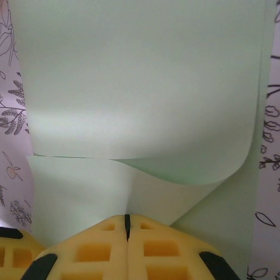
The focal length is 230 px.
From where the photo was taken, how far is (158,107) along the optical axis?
0.08 m

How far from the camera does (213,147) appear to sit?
0.231 feet

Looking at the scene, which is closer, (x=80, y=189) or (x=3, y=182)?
(x=80, y=189)

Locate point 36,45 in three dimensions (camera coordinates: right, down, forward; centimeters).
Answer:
(-4.5, -4.1, 9.6)

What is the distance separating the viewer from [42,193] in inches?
4.75

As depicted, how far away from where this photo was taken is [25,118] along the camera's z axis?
0.371 feet

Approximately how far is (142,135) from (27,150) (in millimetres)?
73

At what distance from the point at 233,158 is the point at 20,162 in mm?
112

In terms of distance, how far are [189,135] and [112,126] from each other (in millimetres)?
30

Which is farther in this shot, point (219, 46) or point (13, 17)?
point (13, 17)

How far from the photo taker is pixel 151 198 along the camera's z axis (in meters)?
0.09

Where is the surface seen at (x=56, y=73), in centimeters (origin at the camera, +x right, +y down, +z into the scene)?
(-3.6, -2.8, 9.4)

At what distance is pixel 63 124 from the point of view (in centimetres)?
9.9

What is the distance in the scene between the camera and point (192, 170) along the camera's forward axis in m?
0.08

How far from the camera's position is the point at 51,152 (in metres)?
0.11

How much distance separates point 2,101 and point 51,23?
0.186 feet

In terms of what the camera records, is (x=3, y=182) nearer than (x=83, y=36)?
No
